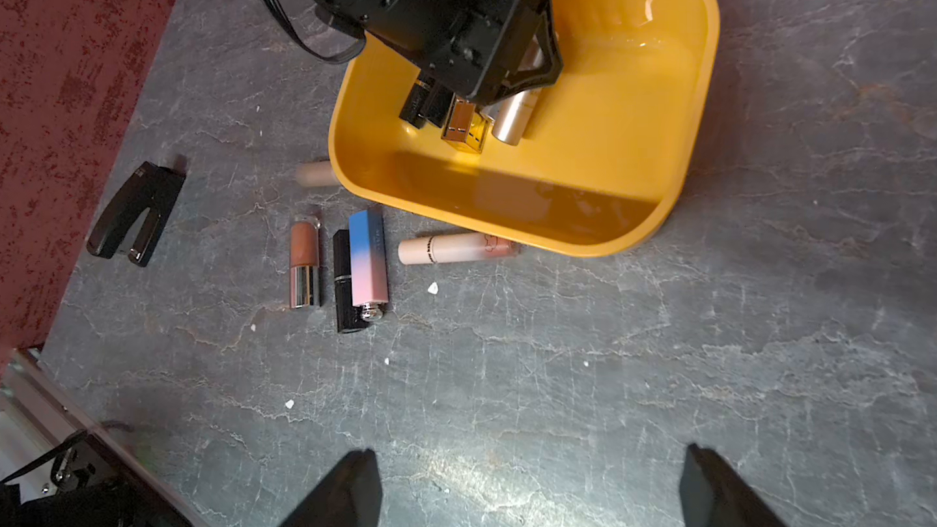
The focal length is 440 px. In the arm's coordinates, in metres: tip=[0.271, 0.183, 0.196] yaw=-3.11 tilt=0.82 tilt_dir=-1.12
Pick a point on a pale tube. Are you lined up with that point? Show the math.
Pale tube: at (452, 248)
Spot straight below the gripper: (651, 401)
Error right in the picture ≈ -0.128 m
Error up in the picture ≈ 0.092 m
Picture right, in the arm's axes = (cos(yaw), sin(yaw)) = (cos(-3.11), sin(-3.11)) = (-1.000, -0.032)
Picture up, in the arm's axes = (-sin(yaw), cos(yaw)) = (0.032, -1.000)
Move = error right · picture right + error up · picture up = -0.128 · (-1.000, -0.032) + 0.092 · (0.032, -1.000) = (0.131, -0.088) m
New position = tip + move = (0.271, 0.183) + (0.131, -0.088) = (0.402, 0.095) m
Length of the move = √(0.131² + (-0.088)²) = 0.158 m
Lined up (within 0.02 m)? 0.158 ≥ 0.02, so no
